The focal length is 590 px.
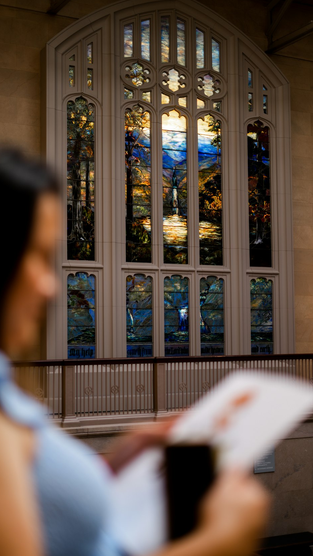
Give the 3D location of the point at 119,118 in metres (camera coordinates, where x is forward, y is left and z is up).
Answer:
(13.63, 0.86, 3.70)

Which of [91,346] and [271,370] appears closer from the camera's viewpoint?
[271,370]

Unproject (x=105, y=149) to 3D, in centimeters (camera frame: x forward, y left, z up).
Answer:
(1345, 117, 293)

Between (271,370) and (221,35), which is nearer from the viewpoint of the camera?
(271,370)

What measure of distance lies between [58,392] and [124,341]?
415cm

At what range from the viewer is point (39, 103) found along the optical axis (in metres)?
13.4

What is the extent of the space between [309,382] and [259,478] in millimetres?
2128

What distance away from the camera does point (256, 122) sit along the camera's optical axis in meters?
15.2

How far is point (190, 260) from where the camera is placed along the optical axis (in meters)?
14.2

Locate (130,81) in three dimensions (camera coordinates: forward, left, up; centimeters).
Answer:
(1388, 61, 464)

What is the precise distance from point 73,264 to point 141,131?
366cm

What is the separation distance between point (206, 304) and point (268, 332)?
1.79m

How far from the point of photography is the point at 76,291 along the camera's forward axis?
13.1m

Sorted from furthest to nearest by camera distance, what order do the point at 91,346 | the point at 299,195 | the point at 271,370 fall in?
1. the point at 299,195
2. the point at 91,346
3. the point at 271,370

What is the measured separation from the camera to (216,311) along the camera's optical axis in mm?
14373

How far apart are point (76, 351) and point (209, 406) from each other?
12126 mm

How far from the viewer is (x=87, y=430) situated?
9590mm

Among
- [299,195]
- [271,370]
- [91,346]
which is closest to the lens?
[271,370]

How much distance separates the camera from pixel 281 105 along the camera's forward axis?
50.3 feet

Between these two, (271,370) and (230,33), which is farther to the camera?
(230,33)

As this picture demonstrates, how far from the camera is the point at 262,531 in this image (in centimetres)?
1101

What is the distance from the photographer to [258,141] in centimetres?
1510

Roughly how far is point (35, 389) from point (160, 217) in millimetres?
6099
